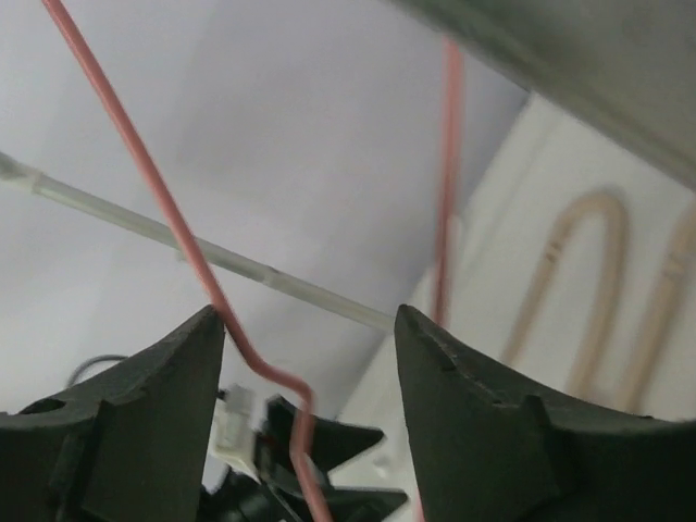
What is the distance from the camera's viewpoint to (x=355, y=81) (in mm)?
696

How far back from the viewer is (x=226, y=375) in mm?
821

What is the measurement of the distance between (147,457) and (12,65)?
0.72 meters

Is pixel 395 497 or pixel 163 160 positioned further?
pixel 163 160

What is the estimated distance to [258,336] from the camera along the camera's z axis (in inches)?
31.83

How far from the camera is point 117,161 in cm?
65.7

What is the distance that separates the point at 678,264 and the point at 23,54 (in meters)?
0.78

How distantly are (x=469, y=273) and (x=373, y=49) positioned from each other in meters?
0.35

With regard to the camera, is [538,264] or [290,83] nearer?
[538,264]

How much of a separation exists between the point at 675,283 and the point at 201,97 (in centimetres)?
59.6

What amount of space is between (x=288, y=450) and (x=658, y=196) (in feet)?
1.37

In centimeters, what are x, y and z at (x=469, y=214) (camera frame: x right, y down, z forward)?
(17.7, -6.8, 70.3)

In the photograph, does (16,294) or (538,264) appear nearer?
(538,264)

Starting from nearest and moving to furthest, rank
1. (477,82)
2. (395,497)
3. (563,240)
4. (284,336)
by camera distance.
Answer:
(395,497), (563,240), (477,82), (284,336)

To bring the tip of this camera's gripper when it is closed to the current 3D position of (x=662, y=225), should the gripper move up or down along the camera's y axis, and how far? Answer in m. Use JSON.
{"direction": "up", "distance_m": 0.048}

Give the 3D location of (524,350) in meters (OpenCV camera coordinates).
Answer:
(0.187, 0.095, 0.512)

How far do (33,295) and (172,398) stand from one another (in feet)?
2.49

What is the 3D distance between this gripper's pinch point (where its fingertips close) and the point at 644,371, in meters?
0.36

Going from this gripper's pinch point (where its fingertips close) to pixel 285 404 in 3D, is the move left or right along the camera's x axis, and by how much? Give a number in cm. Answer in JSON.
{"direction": "left", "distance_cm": 5.3}

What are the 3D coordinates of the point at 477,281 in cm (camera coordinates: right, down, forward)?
(16.8, 2.6, 62.6)

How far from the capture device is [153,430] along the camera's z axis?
79mm

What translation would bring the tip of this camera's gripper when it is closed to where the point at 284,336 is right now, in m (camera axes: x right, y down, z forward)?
(-0.101, 0.116, 0.671)

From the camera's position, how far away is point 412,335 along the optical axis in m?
0.12

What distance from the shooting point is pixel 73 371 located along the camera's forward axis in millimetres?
753

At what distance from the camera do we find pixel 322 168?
0.73m

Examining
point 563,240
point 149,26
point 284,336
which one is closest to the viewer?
point 563,240

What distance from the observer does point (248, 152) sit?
27.44 inches
